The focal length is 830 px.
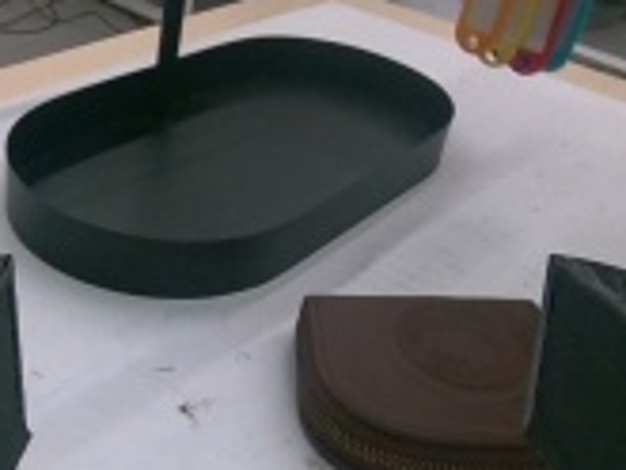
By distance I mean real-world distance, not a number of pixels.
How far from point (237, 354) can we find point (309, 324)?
0.114 ft

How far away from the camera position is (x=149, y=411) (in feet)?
0.955

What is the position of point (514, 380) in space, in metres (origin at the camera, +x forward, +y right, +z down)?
(0.301, 0.070, 0.053)

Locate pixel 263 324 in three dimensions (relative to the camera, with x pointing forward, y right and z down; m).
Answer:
(0.347, -0.022, 0.038)

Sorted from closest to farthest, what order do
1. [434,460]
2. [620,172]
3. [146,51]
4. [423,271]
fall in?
[434,460] → [423,271] → [620,172] → [146,51]

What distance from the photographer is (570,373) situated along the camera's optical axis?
10.6 cm

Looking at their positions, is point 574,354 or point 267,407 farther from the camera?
point 267,407

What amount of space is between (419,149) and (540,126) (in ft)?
0.538

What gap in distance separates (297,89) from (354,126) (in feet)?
0.178

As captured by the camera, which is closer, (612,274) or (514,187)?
(612,274)

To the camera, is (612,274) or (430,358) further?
(430,358)

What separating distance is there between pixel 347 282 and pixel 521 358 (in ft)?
0.321

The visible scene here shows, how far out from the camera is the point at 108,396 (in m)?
0.293

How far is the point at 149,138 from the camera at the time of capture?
469mm

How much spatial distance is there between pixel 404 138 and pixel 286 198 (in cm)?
11.9

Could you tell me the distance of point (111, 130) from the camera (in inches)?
18.16

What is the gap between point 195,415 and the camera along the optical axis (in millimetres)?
295

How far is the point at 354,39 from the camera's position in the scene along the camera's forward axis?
683 mm

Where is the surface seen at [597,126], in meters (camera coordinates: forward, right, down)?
(0.609, 0.194, -0.073)

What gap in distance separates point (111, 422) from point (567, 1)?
0.256 meters

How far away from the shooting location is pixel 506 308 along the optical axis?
1.120ft

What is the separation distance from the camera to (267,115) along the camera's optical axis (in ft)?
1.712

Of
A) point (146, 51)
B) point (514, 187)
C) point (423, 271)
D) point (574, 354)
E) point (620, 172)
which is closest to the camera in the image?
point (574, 354)
